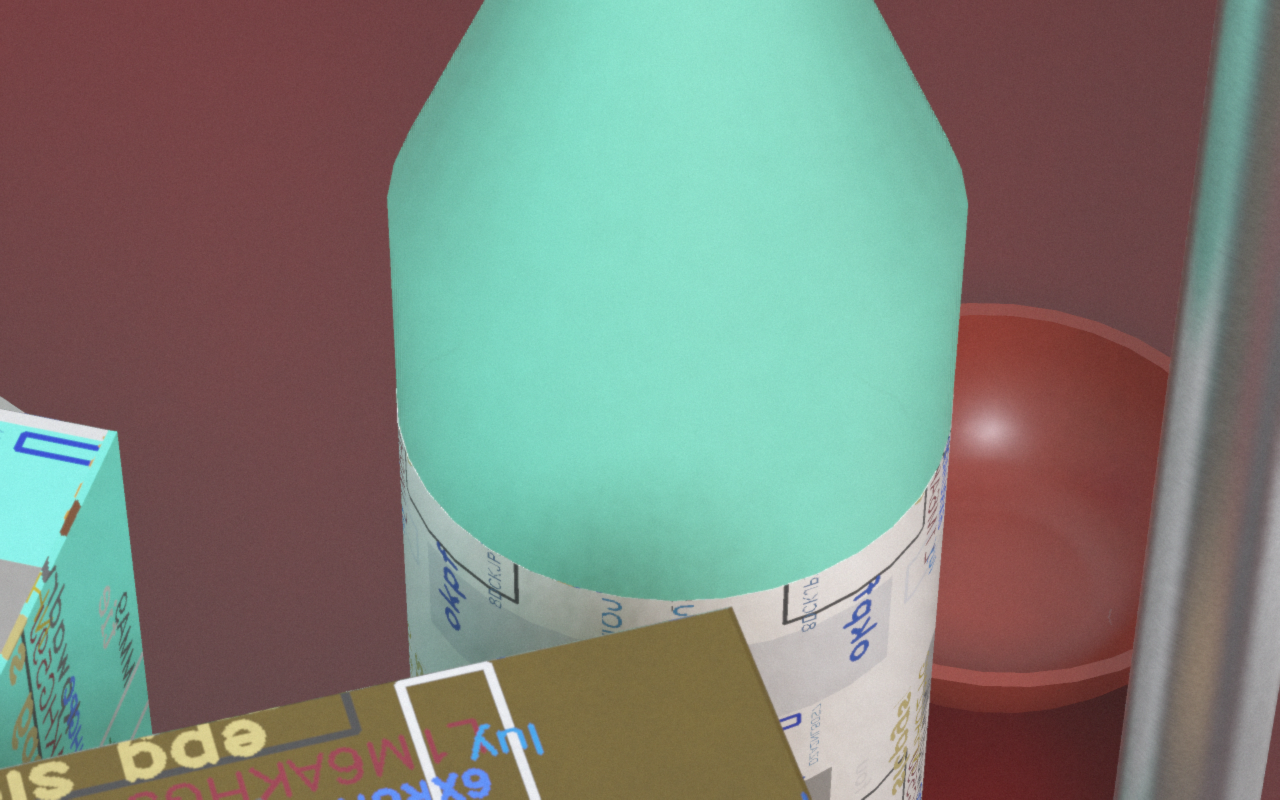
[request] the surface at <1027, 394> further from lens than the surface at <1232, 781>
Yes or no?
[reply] yes
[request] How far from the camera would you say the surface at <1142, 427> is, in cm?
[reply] Relative to the camera, the surface at <1142, 427> sits at a depth of 78 cm.
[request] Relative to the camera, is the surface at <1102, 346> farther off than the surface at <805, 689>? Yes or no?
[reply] yes
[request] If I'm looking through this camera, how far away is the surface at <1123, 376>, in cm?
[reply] Seen from the camera, the surface at <1123, 376> lies at a depth of 78 cm.
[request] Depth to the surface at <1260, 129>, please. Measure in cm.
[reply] The surface at <1260, 129> appears at a camera distance of 54 cm.
